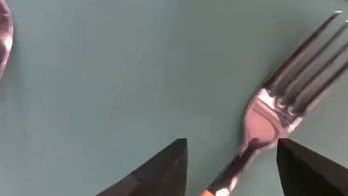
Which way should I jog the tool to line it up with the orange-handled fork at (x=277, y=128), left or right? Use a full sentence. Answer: With the gripper as reference, the orange-handled fork at (x=277, y=128) sits to the right.
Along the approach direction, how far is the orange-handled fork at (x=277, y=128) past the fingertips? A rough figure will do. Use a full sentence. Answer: Looking down the gripper's axis, the fingertips are behind the orange-handled fork at (x=277, y=128) by 2 cm.
